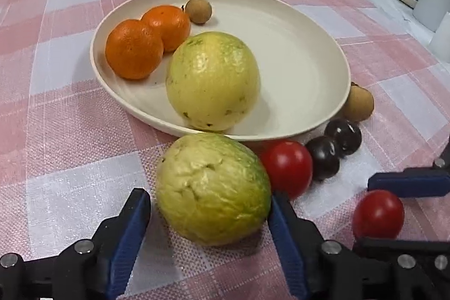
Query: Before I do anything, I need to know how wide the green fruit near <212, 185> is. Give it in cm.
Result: 5.1 centimetres
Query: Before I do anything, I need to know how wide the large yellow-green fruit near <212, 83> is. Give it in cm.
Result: 5.7 centimetres
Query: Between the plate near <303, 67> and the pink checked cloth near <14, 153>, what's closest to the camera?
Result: the pink checked cloth
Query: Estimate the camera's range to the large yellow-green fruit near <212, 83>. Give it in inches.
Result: 5.6 inches
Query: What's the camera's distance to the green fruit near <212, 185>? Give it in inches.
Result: 4.2 inches
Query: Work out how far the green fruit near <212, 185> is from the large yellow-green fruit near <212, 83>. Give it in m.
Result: 0.060 metres
